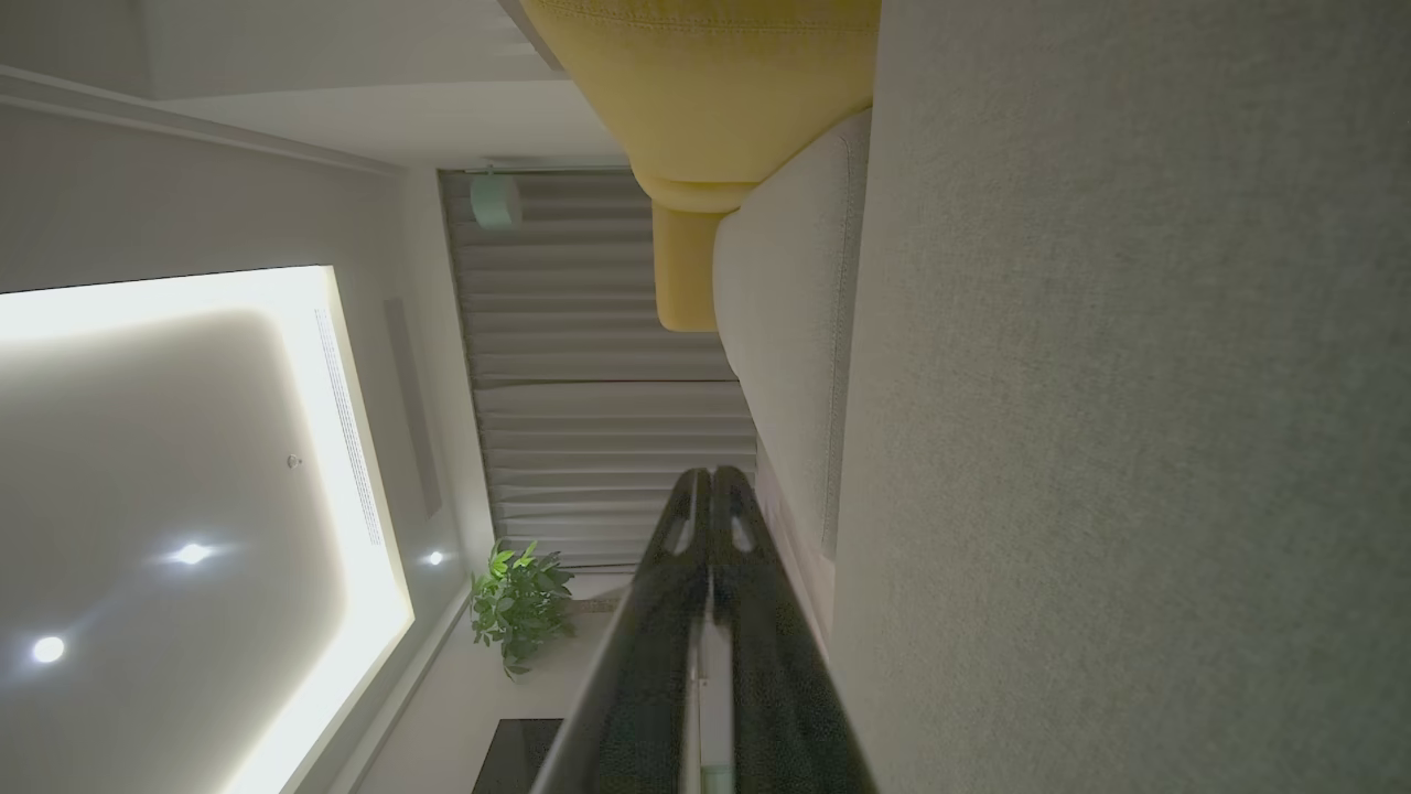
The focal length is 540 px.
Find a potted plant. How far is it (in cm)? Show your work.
Location: (521, 597)
Opposite edges: (521, 554), (523, 672)
Size in pixels = √((523 - 521)² + (672 - 554)²) = 118 px
True size ≈ 75.4 cm
Depth = focal length × true size / size in pixels = 540 × 75.4 / 118 = 345.1 cm
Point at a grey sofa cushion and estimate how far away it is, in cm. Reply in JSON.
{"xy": [786, 240], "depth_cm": 76.3}
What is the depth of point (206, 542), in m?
2.06
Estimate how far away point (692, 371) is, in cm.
393.6
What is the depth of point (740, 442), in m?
4.11
